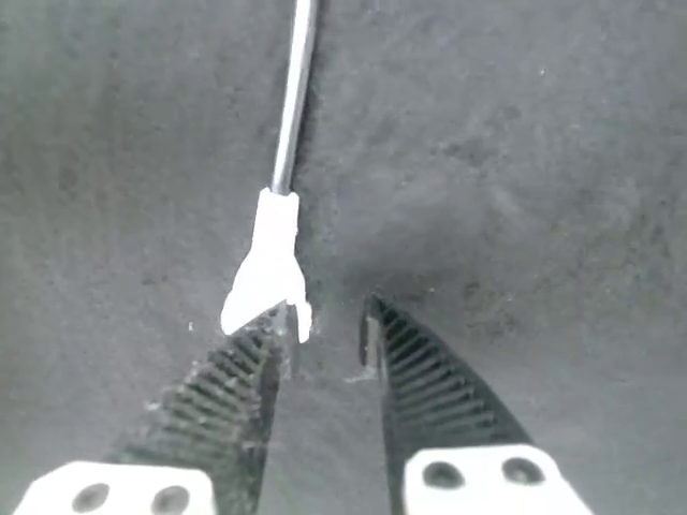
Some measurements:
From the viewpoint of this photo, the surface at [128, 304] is 14 centimetres away.
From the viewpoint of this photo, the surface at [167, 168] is 12 centimetres away.
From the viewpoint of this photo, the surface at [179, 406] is 9 centimetres away.
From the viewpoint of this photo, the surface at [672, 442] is 16 centimetres away.
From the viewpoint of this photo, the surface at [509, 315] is 14 centimetres away.
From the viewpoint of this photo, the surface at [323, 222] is 13 centimetres away.
